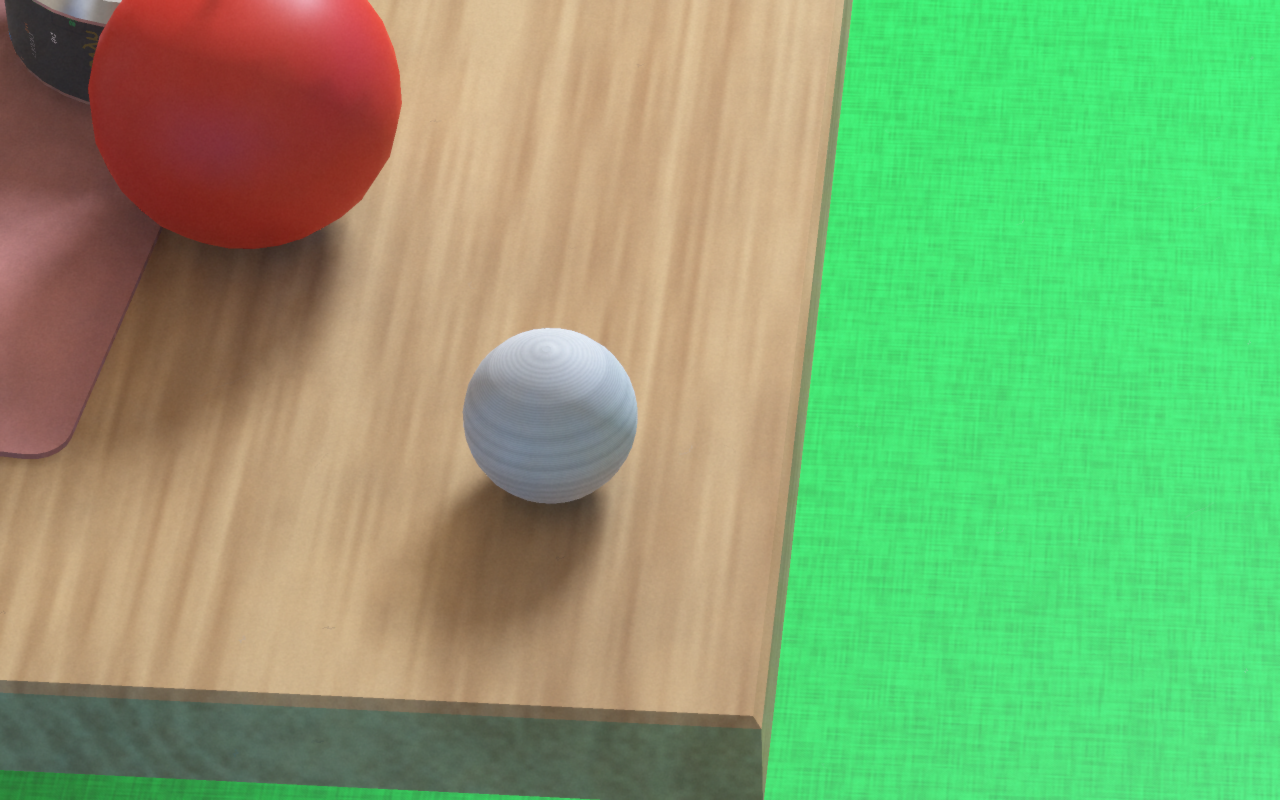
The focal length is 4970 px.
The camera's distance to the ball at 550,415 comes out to 44 inches.
